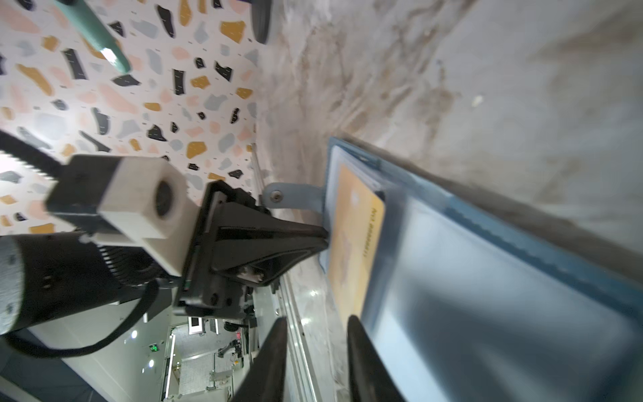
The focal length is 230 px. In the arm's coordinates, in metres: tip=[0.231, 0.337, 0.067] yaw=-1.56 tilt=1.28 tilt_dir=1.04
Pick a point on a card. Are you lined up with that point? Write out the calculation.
Card: at (352, 243)
Going straight down, the gripper lands at: (387, 313)
Error right in the picture ≈ -0.023 m
Error up in the picture ≈ 0.028 m
Picture right, in the arm's axes = (cos(yaw), sin(yaw)) = (cos(-1.56), sin(-1.56)) = (0.011, -1.000)
Picture up, in the arm's axes = (-sin(yaw), cos(yaw)) = (1.000, 0.011)
Move = error right · picture right + error up · picture up = -0.023 · (0.011, -1.000) + 0.028 · (1.000, 0.011) = (0.028, 0.023) m
New position = tip + move = (0.231, 0.337) + (0.028, 0.023) = (0.259, 0.360) m
Distance to move = √(0.028² + 0.023²) = 0.036 m
Lined up (within 0.02 m)? 0.036 ≥ 0.02, so no
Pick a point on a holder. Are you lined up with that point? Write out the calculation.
Holder: at (487, 278)
Going straight down, the gripper lands at: (387, 313)
Error right in the picture ≈ 0.045 m
Error up in the picture ≈ 0.027 m
Picture right, in the arm's axes = (cos(yaw), sin(yaw)) = (cos(-1.56), sin(-1.56)) = (0.011, -1.000)
Picture up, in the arm's axes = (-sin(yaw), cos(yaw)) = (1.000, 0.011)
Move = error right · picture right + error up · picture up = 0.045 · (0.011, -1.000) + 0.027 · (1.000, 0.011) = (0.027, -0.045) m
New position = tip + move = (0.231, 0.337) + (0.027, -0.045) = (0.258, 0.292) m
Distance to move = √(0.027² + (-0.045)²) = 0.052 m
Lined up (within 0.02 m)? 0.052 ≥ 0.02, so no
